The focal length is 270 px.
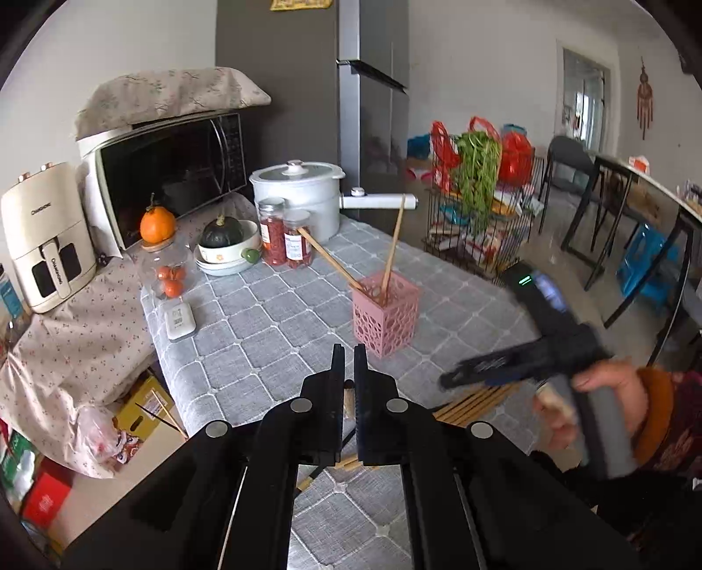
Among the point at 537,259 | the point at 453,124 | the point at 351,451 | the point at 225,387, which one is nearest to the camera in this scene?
the point at 351,451

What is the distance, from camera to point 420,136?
2391 millimetres

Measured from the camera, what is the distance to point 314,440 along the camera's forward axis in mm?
70

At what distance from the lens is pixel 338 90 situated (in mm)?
669

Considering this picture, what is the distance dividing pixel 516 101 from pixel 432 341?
9.704 feet

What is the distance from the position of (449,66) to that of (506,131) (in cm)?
92.8

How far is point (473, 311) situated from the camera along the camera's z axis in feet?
1.533

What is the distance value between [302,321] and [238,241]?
0.828ft

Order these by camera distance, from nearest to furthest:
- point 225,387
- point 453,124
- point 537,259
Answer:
point 225,387, point 537,259, point 453,124

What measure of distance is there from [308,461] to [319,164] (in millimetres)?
748

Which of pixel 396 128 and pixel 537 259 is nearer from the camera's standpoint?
pixel 396 128

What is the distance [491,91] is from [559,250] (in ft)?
6.145

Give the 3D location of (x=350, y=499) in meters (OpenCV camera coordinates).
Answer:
(0.000, 0.226, 0.221)

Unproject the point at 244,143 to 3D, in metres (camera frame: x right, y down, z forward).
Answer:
(-0.409, -0.554, 0.881)

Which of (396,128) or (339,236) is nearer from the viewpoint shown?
(339,236)

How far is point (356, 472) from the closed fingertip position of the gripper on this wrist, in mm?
210

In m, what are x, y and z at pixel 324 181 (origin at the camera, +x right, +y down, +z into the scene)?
(-0.059, -0.241, 0.587)

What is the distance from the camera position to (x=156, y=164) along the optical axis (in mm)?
460

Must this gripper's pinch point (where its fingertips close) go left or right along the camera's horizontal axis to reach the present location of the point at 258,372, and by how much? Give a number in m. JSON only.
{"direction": "left", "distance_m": 0.136}

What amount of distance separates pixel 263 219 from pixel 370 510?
0.546 m

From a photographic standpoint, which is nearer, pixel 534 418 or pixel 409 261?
pixel 534 418

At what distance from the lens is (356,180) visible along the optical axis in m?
0.827

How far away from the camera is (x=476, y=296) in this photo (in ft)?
1.649

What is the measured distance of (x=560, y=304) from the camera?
0.165m

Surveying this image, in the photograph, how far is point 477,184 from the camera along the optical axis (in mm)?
601

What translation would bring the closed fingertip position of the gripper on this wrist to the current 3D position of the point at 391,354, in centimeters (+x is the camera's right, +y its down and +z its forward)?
(6.2, 6.8, 26.9)

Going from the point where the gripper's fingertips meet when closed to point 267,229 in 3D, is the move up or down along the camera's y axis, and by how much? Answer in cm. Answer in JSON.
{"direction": "up", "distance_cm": 15.7}
